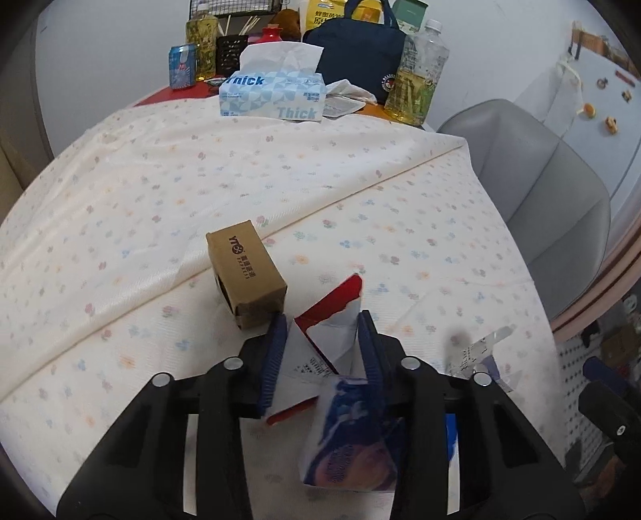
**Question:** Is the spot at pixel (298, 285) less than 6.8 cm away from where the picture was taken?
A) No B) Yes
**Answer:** A

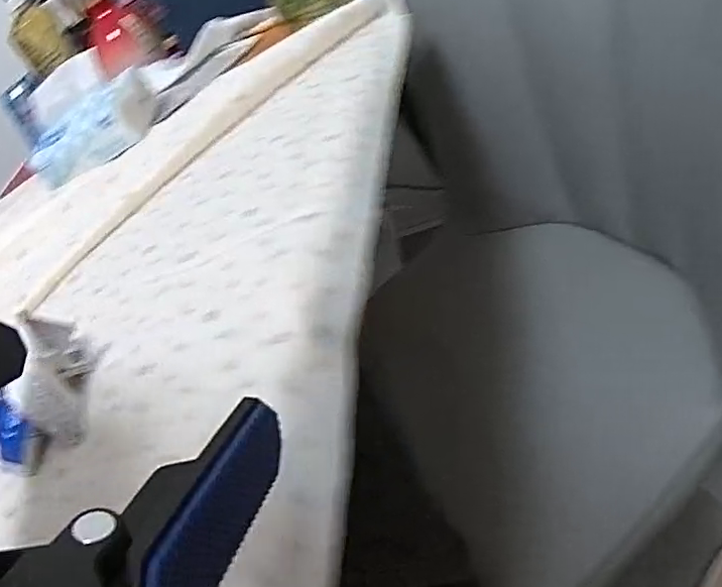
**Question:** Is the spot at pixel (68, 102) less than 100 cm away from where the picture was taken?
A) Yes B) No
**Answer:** A

